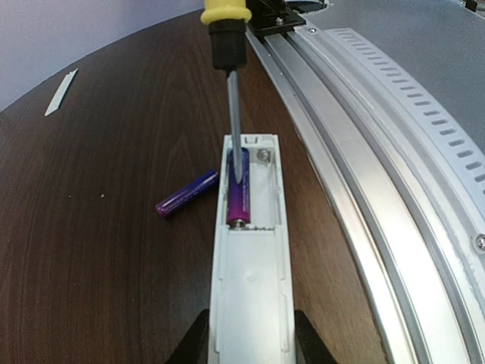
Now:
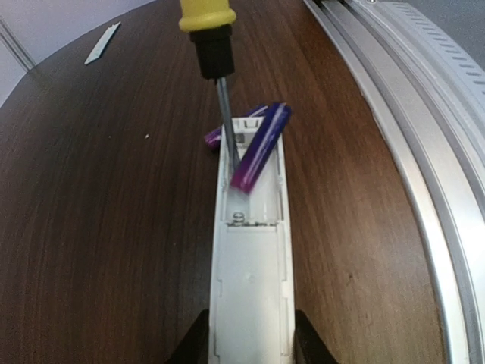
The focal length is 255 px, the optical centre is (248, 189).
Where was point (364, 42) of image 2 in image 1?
[303, 78]
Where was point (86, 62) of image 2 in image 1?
[46, 113]
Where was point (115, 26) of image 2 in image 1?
[72, 73]
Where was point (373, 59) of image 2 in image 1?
[311, 96]
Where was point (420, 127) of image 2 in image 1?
[356, 163]
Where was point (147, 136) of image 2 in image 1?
[102, 195]
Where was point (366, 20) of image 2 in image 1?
[306, 53]
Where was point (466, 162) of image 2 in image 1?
[405, 191]
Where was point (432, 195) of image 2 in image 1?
[369, 231]
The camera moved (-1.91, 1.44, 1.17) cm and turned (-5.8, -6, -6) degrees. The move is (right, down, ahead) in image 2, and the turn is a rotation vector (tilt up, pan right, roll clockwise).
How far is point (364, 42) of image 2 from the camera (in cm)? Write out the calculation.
Same point in image 1: (303, 78)
Lens distortion: too large to triangulate
Estimated depth ≈ 18.0 cm
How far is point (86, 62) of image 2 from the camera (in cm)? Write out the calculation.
Same point in image 1: (46, 113)
Lens distortion: too large to triangulate
Estimated depth ≈ 30.5 cm
